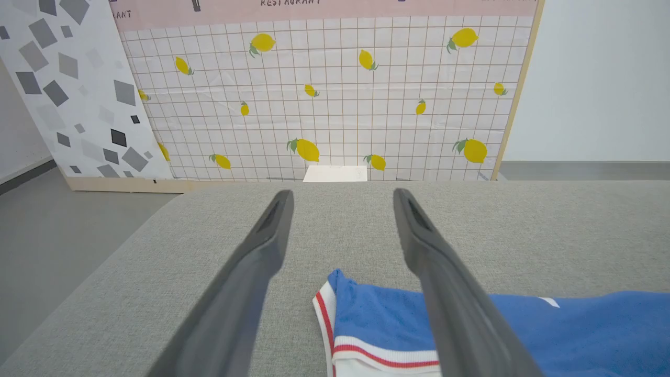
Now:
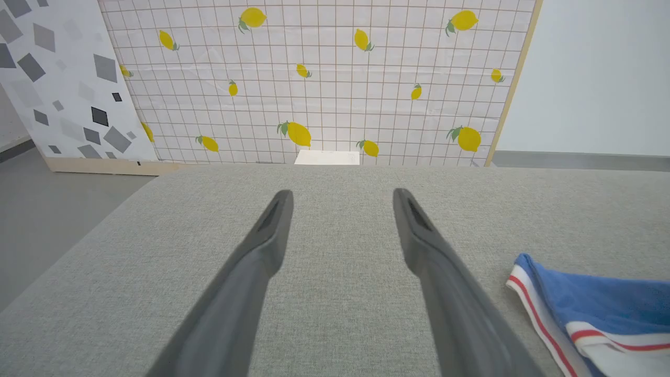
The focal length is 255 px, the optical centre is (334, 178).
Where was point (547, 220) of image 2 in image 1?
[548, 233]
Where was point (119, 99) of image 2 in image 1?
[137, 121]
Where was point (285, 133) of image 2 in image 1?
[294, 149]
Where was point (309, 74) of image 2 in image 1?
[316, 93]
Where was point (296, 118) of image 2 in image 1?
[305, 135]
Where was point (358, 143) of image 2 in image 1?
[365, 158]
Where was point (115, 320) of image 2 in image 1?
[146, 332]
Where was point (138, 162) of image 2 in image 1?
[154, 180]
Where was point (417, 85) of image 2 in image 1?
[422, 100]
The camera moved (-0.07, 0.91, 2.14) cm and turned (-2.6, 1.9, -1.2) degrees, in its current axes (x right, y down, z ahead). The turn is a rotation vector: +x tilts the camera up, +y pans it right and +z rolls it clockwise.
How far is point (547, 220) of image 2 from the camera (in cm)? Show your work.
Same point in image 1: (548, 233)
Lens distortion: small
Without the rotation = (548, 233) rotated by (2.6, -1.9, 1.2) degrees = (531, 224)
Shift in x = 531 - 547 = -16 px
Pixels from centre = 531 - 334 = 197 px
Depth = (focal length × move right - pixels from centre × move ahead) / shift = (255 × (-0.07) - 197 × 2.14) / (-16) = (-17.85 - 421.58) / (-16) = -439.43 / (-16) = 27.5 cm
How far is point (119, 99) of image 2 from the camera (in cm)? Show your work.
Same point in image 1: (137, 121)
Lens distortion: small
Without the rotation = (137, 121) rotated by (2.6, -1.9, 1.2) degrees = (122, 103)
Shift in y = 103 - 99 = 4 px, too small to triangulate
Depth by eye ≈ 88.1 cm
